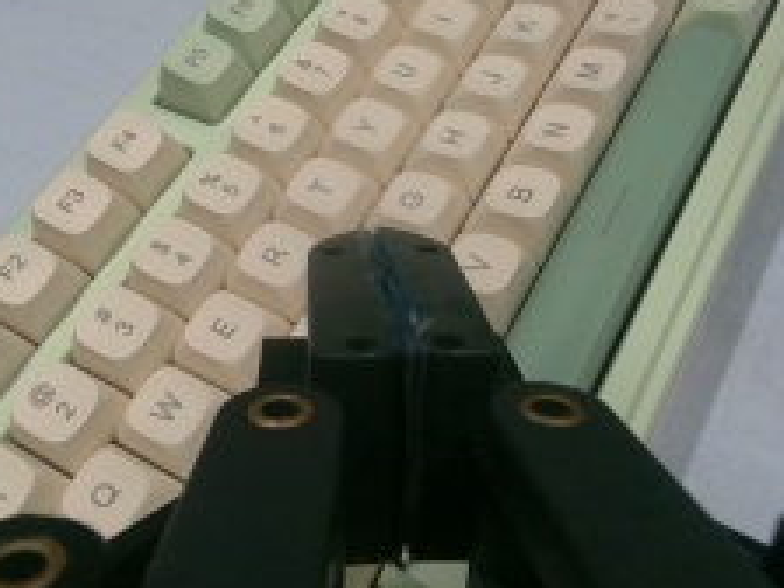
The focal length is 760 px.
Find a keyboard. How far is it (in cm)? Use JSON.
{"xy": [505, 92], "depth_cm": 16.5}
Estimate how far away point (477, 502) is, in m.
0.085
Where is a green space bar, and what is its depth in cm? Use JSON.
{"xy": [582, 299], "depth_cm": 13.9}
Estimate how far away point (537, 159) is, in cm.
15.8
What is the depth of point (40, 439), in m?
0.137
